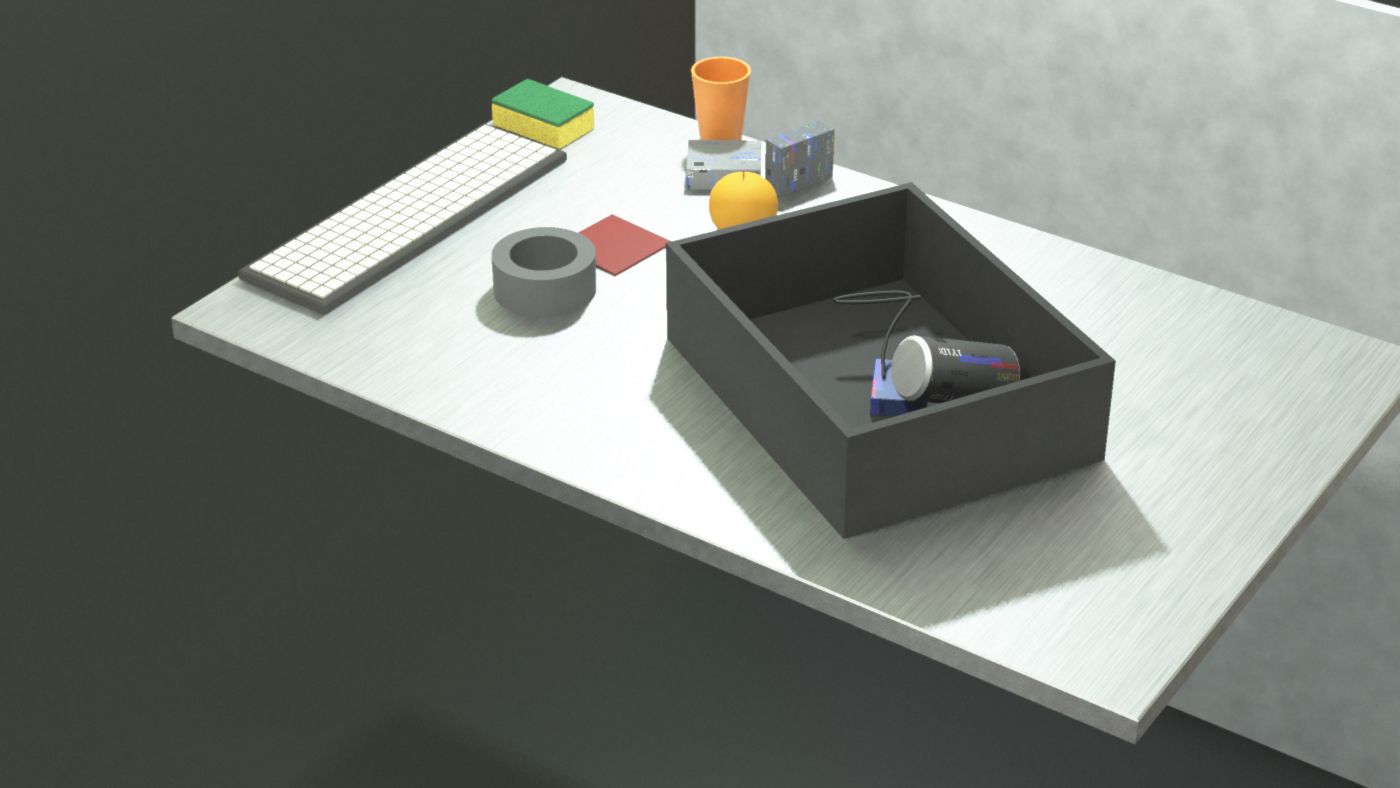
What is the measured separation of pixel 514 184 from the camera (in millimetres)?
2913

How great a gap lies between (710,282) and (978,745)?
3.854 feet

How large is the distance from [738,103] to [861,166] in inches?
17.98

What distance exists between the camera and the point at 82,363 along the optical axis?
4265 millimetres

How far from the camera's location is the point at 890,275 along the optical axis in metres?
2.74

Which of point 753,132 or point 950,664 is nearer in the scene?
point 950,664

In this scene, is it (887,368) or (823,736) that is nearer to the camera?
(887,368)

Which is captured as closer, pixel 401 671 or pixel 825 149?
pixel 825 149

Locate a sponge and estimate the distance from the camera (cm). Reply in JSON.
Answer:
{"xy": [543, 113], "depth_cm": 301.2}

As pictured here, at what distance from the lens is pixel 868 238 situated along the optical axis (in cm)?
269.7

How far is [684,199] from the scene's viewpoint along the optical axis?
2.91m

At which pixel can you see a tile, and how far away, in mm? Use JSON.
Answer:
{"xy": [621, 243], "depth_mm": 2816}

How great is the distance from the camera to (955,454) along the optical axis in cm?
236.6

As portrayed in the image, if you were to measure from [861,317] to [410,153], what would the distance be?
2375 millimetres

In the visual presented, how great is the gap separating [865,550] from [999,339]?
13.90 inches

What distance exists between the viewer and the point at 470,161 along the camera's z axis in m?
2.95

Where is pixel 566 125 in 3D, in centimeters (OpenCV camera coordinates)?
(-16.4, -33.0, 300.4)

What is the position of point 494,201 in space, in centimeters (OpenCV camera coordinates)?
(-24.3, -22.7, 288.9)

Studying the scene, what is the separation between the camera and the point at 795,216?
8.645 ft
